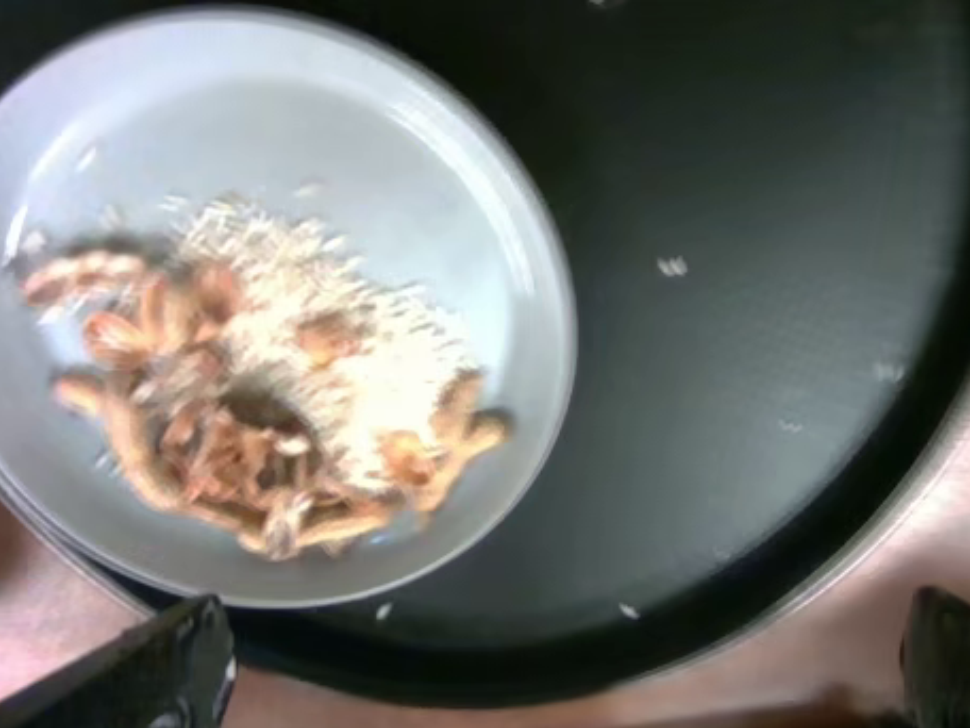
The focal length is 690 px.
Tell me whether the grey plate at (201, 105) sits left of the fingers.
=> yes
How far must the end effector travel sideways and vertically to aim directly at the shallow black tray at (773, 141), in inches? Reply in plain English.
=> Jog 2.7 inches to the right and 1.7 inches up.
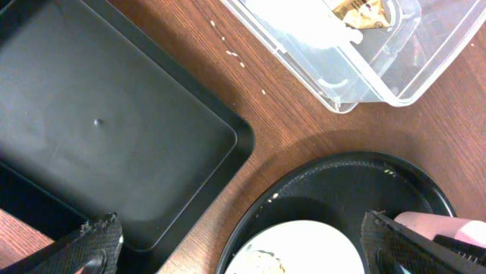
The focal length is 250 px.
Tell me whether the small black tray at (125, 143) sits left of the fingers.
=> yes
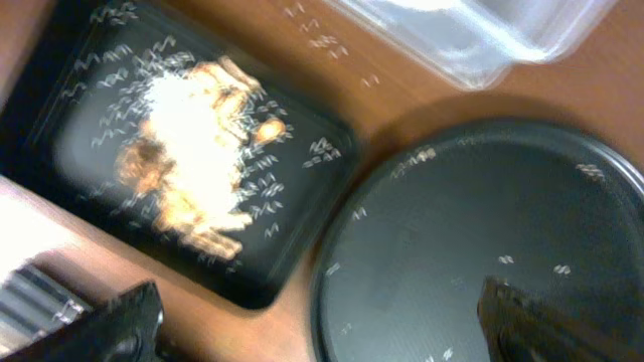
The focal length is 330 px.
Tell me whether the round black tray at (506, 201) sits left of the fingers.
=> no
